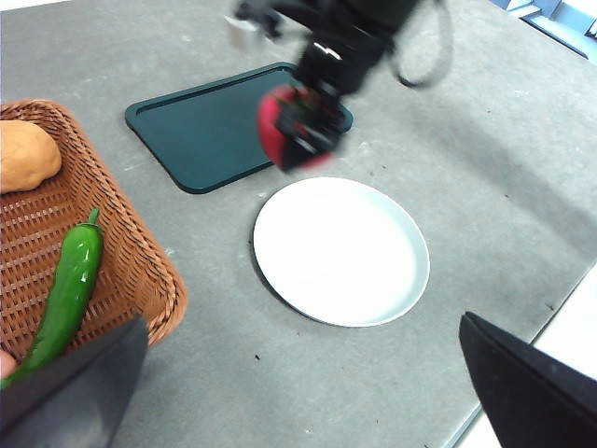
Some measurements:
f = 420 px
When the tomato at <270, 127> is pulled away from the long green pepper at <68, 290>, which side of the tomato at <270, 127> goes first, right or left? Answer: right
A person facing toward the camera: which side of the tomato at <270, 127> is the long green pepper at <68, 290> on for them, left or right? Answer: right
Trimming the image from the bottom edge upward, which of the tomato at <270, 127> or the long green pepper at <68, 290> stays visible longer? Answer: the tomato
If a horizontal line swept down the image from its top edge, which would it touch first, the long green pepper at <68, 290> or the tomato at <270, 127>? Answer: the tomato
